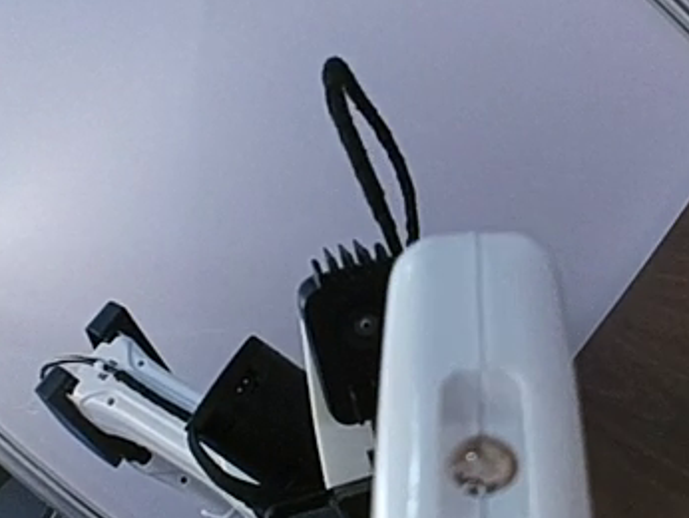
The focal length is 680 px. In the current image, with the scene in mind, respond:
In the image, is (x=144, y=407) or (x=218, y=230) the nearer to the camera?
(x=144, y=407)

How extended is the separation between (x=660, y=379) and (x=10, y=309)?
759 mm

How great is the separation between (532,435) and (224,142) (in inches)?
30.41

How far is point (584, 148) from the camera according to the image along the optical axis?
793 millimetres

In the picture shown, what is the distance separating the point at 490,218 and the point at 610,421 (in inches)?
11.68

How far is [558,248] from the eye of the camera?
798mm

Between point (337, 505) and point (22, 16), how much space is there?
31.99 inches

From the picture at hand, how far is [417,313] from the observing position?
61 mm

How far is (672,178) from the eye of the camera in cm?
79.4

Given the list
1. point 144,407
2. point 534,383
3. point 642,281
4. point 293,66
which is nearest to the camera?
point 534,383

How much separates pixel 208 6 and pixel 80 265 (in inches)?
13.84

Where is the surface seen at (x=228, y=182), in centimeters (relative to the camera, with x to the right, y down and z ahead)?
(-13.9, -8.9, 79.6)

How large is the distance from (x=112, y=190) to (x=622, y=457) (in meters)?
0.64

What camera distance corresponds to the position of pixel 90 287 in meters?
0.80

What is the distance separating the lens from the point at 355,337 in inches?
8.33

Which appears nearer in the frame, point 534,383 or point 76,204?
point 534,383

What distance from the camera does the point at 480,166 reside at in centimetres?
79.3

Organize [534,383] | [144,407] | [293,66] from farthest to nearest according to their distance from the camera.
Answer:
[293,66] > [144,407] > [534,383]

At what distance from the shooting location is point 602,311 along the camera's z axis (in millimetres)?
801

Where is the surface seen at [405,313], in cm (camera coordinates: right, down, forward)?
(0.6, 0.5, 6.2)

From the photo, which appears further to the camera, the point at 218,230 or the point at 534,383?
the point at 218,230

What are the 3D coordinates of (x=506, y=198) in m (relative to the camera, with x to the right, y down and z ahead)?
(0.195, -0.073, 0.795)

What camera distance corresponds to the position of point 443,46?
2.580 ft
